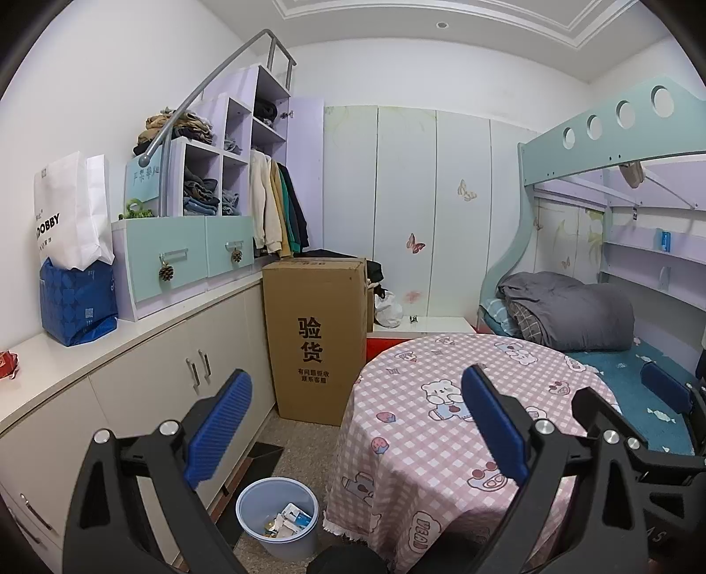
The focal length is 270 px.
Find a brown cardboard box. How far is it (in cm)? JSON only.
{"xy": [314, 300], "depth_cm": 115.4}
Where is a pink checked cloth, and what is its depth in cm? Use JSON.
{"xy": [415, 471], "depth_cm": 28.6}
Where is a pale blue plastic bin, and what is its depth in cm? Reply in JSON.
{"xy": [265, 497], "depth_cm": 67.1}
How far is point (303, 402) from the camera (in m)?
1.298
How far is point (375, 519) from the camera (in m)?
0.322
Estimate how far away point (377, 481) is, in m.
0.317
